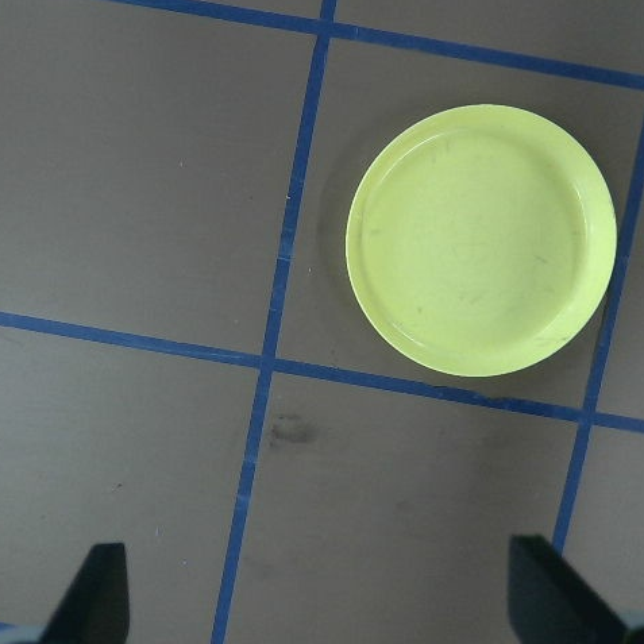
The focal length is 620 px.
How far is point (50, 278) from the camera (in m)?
0.446
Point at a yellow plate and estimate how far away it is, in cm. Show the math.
Location: (484, 231)
Opposite edges: (480, 105), (480, 376)
Span in the image = 376 - 105 = 271 px
True span ~ 18.4 cm
Depth = focal length * true span / span in the image = 620 * 18.4 / 271 = 42.1 cm
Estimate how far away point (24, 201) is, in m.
0.441
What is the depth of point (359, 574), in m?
0.466
